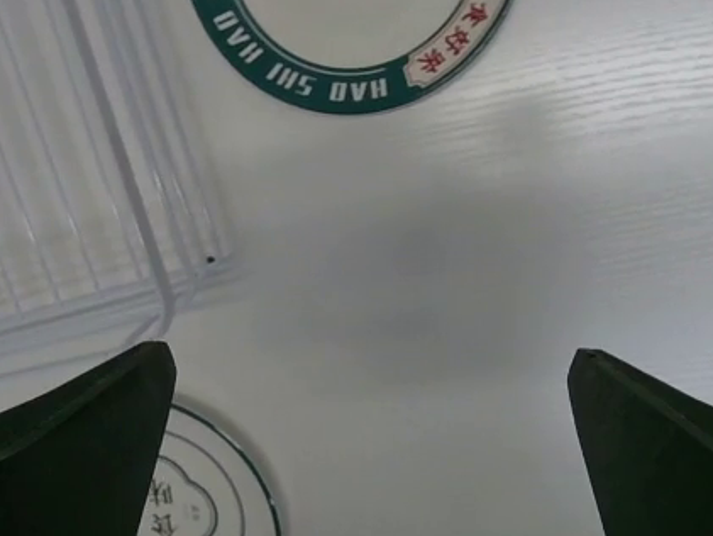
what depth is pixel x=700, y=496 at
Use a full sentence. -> From the viewpoint of this photo, pixel x=700, y=496 is 9 cm away.
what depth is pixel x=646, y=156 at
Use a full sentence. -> From the viewpoint of this photo, pixel x=646, y=156 is 33 cm away.
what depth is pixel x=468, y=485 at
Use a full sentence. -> From the viewpoint of this photo, pixel x=468, y=485 is 39 cm away.
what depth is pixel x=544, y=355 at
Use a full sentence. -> From the viewpoint of this photo, pixel x=544, y=355 is 37 cm away.
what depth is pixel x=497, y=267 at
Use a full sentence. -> From the viewpoint of this photo, pixel x=497, y=267 is 36 cm away.
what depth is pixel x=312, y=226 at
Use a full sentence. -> From the viewpoint of this photo, pixel x=312, y=226 is 38 cm away.
